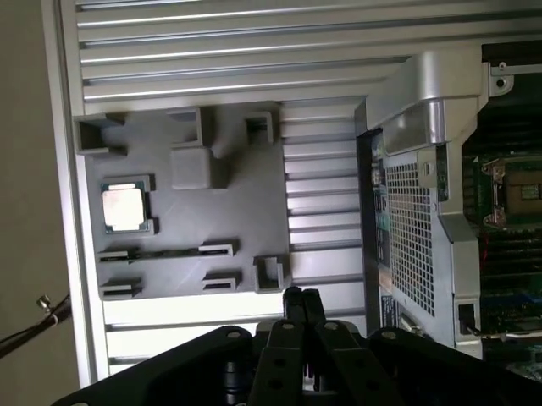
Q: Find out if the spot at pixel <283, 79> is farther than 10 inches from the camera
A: yes
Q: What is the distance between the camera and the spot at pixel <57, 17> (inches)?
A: 14.0 inches.
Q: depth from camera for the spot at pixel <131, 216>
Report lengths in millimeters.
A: I'd say 344 millimeters.
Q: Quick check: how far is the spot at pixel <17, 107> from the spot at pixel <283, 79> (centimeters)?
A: Looks like 122.3 centimeters.
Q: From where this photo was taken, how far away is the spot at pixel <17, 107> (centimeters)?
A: 115.7 centimeters.
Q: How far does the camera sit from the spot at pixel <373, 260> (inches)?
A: Depth: 13.7 inches.
